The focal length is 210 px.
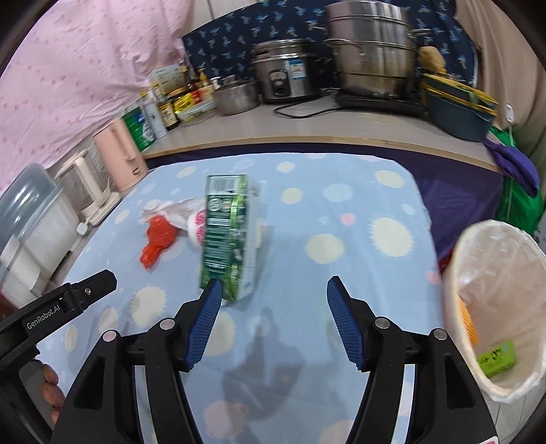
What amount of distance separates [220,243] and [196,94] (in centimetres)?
100.6

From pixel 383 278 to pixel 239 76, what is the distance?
3.835 feet

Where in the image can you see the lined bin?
[494, 307]

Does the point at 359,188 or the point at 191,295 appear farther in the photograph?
the point at 359,188

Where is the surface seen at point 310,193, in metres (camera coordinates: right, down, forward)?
(0.056, -0.055, 0.322)

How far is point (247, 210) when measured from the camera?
19.7 centimetres

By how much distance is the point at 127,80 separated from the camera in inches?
23.64

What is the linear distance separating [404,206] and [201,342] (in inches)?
12.38

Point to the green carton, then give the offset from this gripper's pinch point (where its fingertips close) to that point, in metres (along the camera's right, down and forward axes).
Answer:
(228, 235), offset (-0.043, -0.031, 0.060)

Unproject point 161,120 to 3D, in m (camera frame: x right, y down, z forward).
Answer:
(-0.497, -0.477, 0.741)

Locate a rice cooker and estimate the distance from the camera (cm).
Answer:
(285, 71), 57.3 cm

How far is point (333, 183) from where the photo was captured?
1.087 feet

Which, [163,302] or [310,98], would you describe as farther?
[310,98]

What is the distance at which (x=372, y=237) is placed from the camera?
0.247 metres

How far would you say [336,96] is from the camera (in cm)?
51.8

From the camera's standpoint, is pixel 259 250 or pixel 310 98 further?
pixel 310 98

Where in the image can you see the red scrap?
(158, 239)

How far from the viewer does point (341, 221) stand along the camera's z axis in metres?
0.274

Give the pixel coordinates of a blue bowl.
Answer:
(457, 109)

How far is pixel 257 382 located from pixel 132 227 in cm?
37.5

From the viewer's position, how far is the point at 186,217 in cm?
28.8

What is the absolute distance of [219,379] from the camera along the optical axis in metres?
0.161
